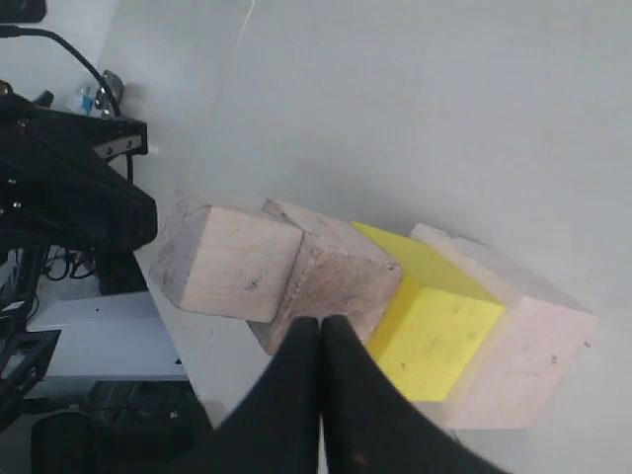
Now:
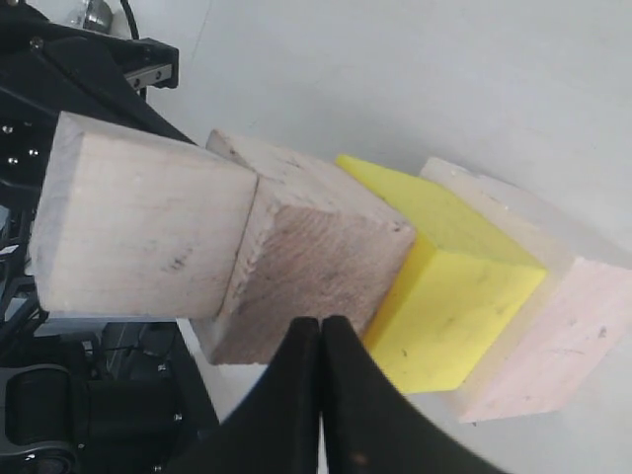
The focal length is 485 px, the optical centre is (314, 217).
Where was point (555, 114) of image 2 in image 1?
[510, 187]
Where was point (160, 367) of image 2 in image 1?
[172, 415]
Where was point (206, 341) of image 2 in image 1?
[265, 338]
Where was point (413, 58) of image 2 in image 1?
[400, 140]
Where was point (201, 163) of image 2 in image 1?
[271, 222]
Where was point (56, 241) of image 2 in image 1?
[189, 268]
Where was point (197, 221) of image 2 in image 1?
[266, 259]
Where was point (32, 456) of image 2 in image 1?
out of view
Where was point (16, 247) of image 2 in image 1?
[22, 303]
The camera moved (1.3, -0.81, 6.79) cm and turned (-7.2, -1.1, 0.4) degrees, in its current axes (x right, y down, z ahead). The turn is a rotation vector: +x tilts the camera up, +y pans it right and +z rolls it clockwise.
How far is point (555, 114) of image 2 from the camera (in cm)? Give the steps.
Same point in image 1: (510, 187)
Lens distortion: small
With the camera's turn undone = (510, 187) rotated by (7.2, 1.1, -0.4) degrees = (524, 123)
Parallax in x = 524 - 555 = -31 px
Pixels from centre = 524 - 314 = 210 px
Depth = (focal length * move right - pixels from centre * move ahead) / parallax = (485 * 1.3 - 210 * 6.79) / (-31) = (630.5 - 1425.9) / (-31) = -795.4 / (-31) = 25.7 cm
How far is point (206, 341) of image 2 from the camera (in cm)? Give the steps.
Same point in image 1: (265, 338)
Lens distortion: small
With the camera's turn undone = (265, 338) rotated by (7.2, 1.1, -0.4) degrees = (276, 275)
Parallax in x = 276 - 206 = 70 px
Pixels from centre = 276 - 314 = -38 px
Depth = (focal length * move right - pixels from centre * move ahead) / parallax = (485 * 1.3 - (-38) * 6.79) / 70 = (630.5 - (-258.02)) / 70 = 888.52 / 70 = 12.7 cm
